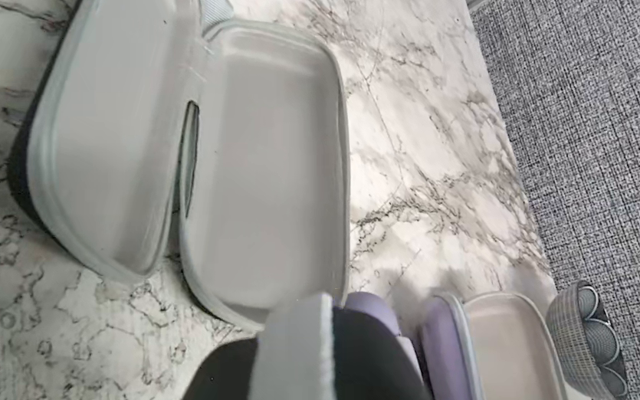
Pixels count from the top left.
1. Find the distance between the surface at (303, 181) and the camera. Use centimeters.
28.7 cm.
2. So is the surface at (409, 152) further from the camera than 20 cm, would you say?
Yes.
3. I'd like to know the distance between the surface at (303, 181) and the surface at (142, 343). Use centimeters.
12.3 cm.
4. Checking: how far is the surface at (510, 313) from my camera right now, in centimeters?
41.4 cm.
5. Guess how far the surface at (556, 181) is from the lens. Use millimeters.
751 mm.
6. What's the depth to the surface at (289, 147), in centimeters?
29.6 cm.
